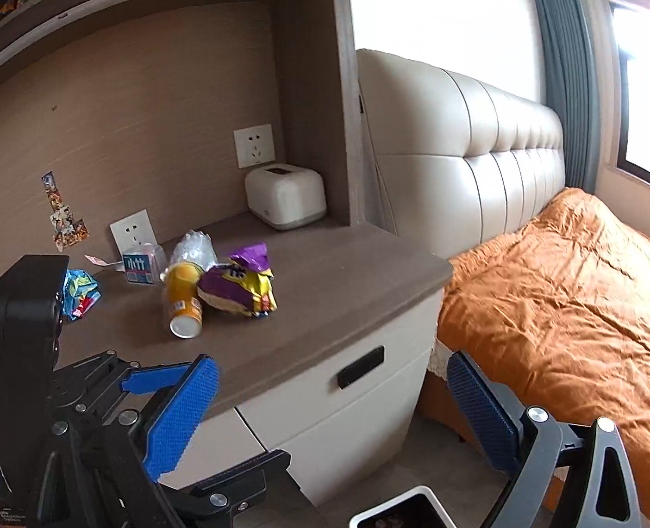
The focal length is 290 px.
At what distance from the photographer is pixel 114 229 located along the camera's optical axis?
451 mm

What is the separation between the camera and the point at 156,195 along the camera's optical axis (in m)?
0.49

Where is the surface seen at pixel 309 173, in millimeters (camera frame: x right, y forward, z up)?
(-27, 489, 161)

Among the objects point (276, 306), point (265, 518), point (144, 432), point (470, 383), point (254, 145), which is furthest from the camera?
point (265, 518)

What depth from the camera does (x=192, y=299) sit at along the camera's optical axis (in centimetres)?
29.5

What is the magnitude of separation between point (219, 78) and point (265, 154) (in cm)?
20.1

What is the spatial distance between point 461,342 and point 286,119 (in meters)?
0.65

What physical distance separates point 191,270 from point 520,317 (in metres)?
0.73

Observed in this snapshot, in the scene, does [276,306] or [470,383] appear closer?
[470,383]

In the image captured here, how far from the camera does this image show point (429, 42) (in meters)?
0.66

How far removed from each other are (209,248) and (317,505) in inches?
30.12

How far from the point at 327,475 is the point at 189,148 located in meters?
0.73

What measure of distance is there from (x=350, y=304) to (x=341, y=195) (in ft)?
0.77

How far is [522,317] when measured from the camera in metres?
0.59

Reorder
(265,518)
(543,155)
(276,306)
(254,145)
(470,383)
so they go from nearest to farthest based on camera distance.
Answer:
(470,383) → (276,306) → (254,145) → (265,518) → (543,155)

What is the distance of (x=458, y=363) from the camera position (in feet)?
0.32

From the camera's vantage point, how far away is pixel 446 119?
1.975 ft

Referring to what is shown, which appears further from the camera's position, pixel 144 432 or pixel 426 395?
pixel 426 395

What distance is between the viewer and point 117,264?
1.362ft

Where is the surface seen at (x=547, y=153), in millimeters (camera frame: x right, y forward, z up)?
(1188, 1097, 620)

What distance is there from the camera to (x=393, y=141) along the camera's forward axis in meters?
0.60

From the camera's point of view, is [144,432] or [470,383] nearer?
[144,432]

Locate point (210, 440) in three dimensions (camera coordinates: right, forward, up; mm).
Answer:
(-129, 252, -194)
